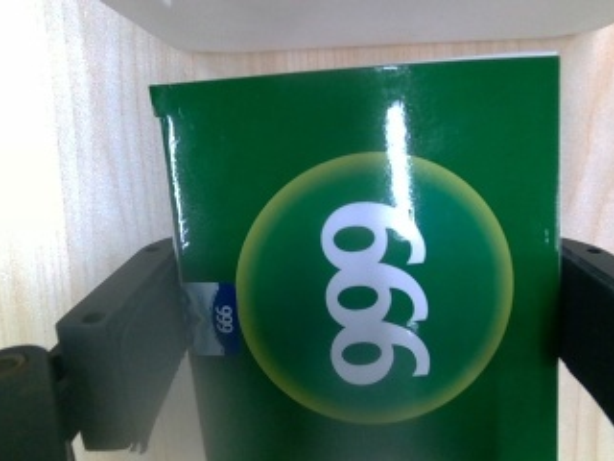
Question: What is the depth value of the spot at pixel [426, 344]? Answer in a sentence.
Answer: The camera is 8.1 cm from the spot at pixel [426, 344].

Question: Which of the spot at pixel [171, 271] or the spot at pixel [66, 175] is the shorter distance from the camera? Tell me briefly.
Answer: The spot at pixel [171, 271].

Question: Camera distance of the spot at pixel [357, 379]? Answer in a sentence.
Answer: Its depth is about 8.3 cm.

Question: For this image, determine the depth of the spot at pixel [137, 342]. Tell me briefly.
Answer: 7.1 cm from the camera.

